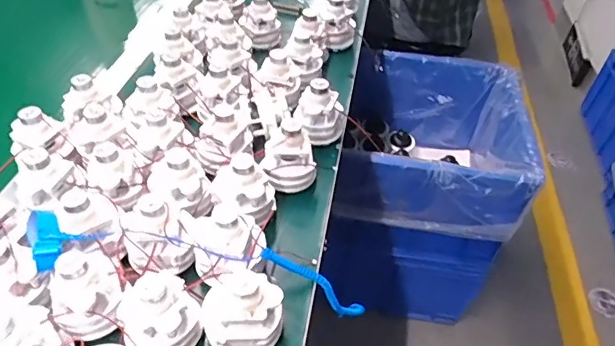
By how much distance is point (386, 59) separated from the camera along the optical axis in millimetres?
1194

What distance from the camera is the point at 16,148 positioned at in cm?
54.3

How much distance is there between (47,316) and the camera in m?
0.41

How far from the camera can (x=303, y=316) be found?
47.8 centimetres

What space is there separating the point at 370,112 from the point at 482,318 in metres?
0.68

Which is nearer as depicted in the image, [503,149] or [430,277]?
[503,149]

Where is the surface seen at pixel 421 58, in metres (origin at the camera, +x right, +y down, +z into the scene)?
(0.291, -0.292, 1.191)

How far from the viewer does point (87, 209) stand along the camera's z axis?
18.17 inches

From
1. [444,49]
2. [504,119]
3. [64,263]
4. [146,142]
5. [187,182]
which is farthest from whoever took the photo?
[444,49]

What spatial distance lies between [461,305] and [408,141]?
460 millimetres

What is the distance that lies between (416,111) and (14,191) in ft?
3.42

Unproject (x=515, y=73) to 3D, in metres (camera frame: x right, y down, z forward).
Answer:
(0.522, -0.249, 1.178)

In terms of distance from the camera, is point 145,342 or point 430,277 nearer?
point 145,342

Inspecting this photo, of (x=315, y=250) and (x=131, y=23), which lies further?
(x=131, y=23)

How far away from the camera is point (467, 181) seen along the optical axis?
88.3 centimetres

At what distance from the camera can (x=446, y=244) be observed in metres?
1.06

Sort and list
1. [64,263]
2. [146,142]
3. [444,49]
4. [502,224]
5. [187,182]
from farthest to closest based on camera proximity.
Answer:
[444,49] > [502,224] > [146,142] > [187,182] > [64,263]

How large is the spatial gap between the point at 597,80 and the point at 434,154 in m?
1.12

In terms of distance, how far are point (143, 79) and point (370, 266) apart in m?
0.75

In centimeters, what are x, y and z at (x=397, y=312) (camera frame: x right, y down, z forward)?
(24.6, 37.9, 127.8)

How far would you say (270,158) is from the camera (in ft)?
1.83

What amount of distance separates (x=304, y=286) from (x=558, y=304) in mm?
1176

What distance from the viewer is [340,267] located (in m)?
1.14
